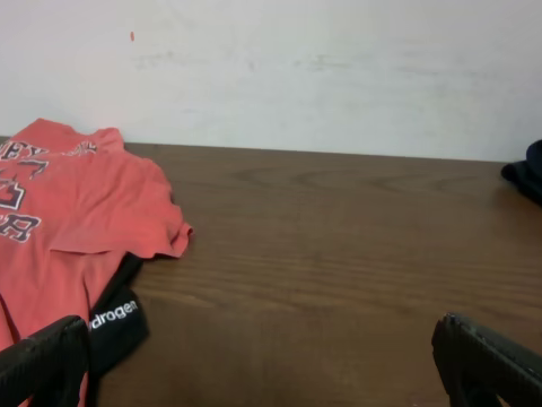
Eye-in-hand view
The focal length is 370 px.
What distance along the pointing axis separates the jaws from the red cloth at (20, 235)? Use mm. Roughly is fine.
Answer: 219
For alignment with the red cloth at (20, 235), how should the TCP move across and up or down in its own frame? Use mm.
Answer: left by 226, down by 103
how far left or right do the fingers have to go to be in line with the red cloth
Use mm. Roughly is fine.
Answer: left by 226
